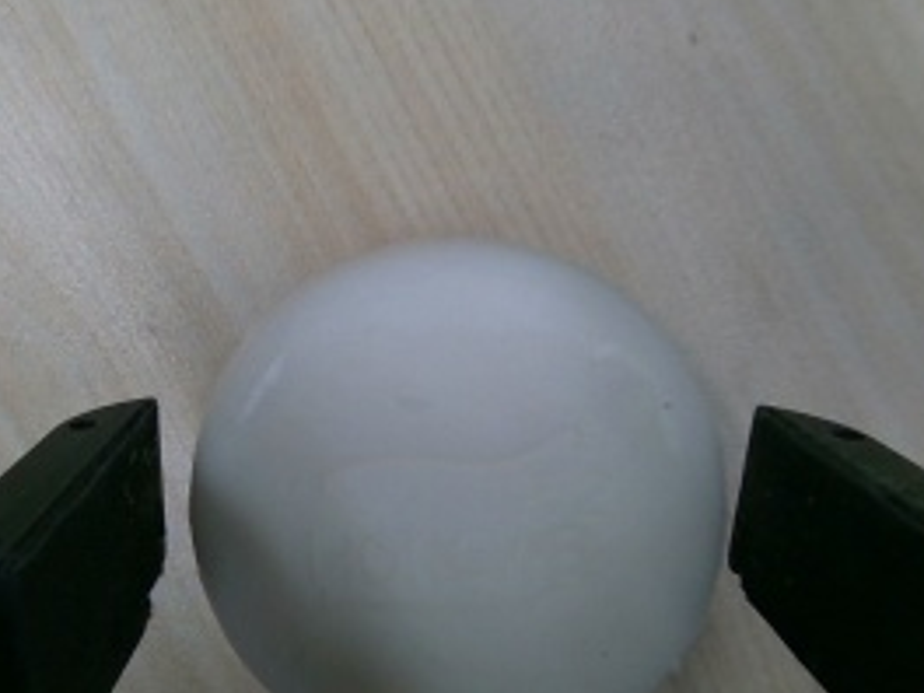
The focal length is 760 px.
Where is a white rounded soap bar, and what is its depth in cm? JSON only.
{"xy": [460, 498], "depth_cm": 7.2}
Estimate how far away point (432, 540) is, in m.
0.08
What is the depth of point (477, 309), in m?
0.07
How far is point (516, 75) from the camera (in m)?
0.12
